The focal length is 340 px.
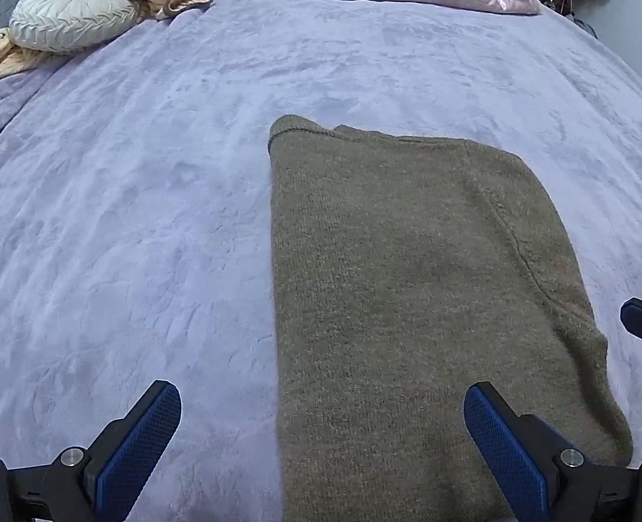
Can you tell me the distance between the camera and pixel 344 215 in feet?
0.656

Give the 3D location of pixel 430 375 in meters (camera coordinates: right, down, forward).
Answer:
(0.052, 0.054, 0.151)

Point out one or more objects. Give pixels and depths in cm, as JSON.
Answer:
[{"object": "olive knit sweater", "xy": [406, 306], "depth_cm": 17.2}, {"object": "bed", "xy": [106, 216], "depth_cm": 26.9}]

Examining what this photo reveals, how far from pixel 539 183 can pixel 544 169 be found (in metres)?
0.090

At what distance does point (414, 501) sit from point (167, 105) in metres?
0.451

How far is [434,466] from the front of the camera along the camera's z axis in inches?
4.92

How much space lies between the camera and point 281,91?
14.41 inches

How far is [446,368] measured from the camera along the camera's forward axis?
0.507 ft

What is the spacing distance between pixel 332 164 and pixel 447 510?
217 mm

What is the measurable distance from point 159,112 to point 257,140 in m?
0.156

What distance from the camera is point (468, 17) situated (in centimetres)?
51.9

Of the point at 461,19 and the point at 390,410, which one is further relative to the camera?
the point at 461,19

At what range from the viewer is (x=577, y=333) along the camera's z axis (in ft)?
0.508

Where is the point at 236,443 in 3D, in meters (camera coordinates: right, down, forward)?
(-0.047, 0.101, 0.169)

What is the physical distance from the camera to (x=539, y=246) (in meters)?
0.195

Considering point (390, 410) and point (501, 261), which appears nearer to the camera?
point (390, 410)

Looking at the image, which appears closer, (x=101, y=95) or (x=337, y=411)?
(x=337, y=411)

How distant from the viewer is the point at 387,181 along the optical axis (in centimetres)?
22.7
